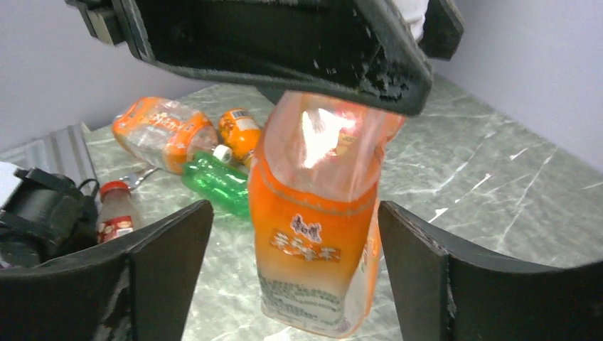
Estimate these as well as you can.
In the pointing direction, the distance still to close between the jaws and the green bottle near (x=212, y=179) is 19.6 cm.
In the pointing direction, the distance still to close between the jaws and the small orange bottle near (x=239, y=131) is 28.8 cm.
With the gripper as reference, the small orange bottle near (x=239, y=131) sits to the left.
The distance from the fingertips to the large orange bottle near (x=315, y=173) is 5.7 cm.
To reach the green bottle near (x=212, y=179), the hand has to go left.
